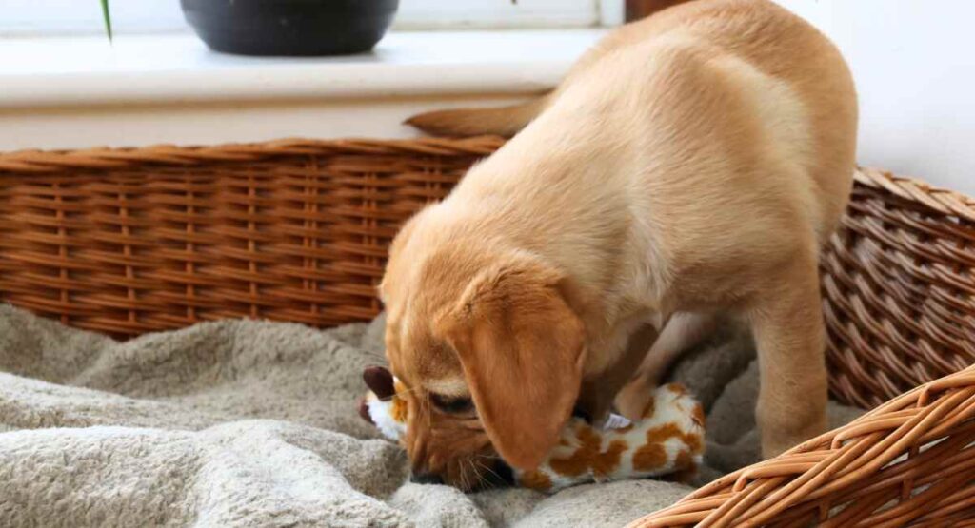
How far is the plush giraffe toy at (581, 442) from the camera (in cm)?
170.0
